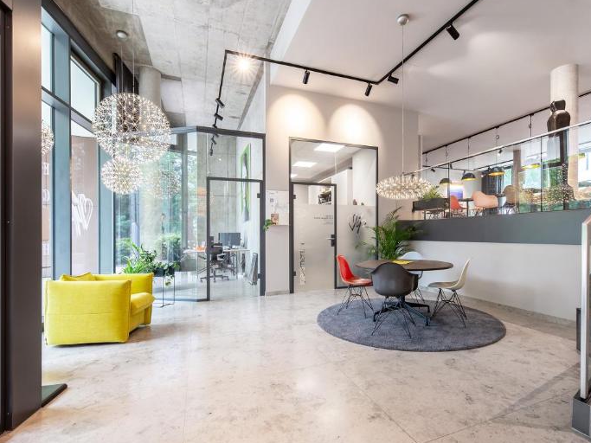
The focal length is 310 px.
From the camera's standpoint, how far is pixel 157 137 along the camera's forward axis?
5.33 metres

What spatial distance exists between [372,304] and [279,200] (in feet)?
9.44

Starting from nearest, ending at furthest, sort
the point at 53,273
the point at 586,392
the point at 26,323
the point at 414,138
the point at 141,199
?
1. the point at 586,392
2. the point at 26,323
3. the point at 53,273
4. the point at 141,199
5. the point at 414,138

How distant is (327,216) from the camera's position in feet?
22.8

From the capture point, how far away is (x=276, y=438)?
1923mm

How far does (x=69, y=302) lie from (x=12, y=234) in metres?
1.95

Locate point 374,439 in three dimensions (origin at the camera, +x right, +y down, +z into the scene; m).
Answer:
(0.51, 1.37, 1.84)

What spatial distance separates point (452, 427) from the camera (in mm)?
1897

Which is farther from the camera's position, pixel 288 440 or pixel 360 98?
pixel 360 98

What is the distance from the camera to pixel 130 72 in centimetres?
781

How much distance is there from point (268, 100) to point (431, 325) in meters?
5.35

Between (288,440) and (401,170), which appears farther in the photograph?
(401,170)

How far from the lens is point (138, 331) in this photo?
434 cm

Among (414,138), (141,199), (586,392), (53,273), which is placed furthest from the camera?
(414,138)

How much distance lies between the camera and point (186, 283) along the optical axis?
21.7 feet

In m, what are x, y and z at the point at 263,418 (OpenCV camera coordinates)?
(-0.20, 1.38, 2.15)

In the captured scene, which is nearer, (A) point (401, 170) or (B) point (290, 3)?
(B) point (290, 3)

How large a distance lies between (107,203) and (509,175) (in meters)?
7.74

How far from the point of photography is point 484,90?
6.68 meters

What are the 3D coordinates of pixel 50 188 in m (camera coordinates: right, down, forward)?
(-3.72, -0.50, 5.22)

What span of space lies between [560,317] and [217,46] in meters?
7.89

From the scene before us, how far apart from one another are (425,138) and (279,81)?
257 inches

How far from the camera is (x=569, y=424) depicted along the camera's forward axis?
184cm
